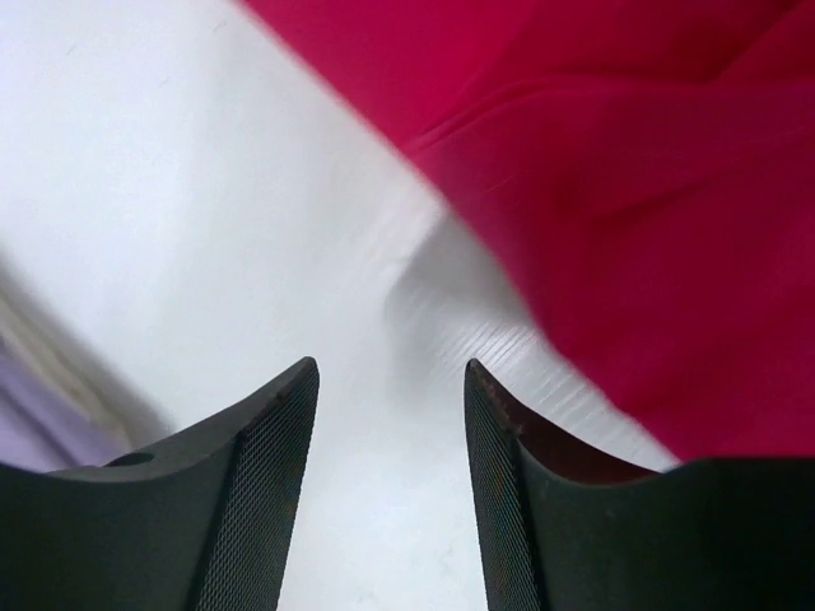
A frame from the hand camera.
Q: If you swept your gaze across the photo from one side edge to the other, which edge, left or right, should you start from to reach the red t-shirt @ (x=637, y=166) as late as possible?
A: left
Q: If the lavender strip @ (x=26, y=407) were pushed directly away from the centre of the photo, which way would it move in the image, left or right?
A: left
